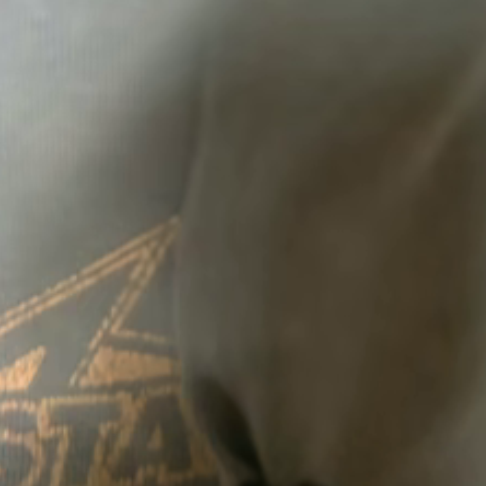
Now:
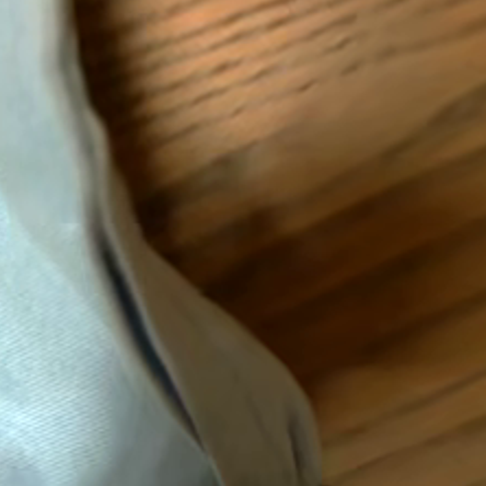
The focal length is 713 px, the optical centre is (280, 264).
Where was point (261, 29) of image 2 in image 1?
out of view
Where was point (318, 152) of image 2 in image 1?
out of view
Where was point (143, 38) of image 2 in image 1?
out of view
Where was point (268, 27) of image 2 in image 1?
out of view
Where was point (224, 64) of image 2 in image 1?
out of view
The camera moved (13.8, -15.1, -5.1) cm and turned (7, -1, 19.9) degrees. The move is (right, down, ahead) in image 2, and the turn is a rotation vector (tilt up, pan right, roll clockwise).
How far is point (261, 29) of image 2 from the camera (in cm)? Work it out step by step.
In image 1: out of view, so can't triangulate
Depth ≈ 11.4 cm
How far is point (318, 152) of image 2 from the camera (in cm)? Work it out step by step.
In image 1: out of view, so can't triangulate
Depth ≈ 11.6 cm
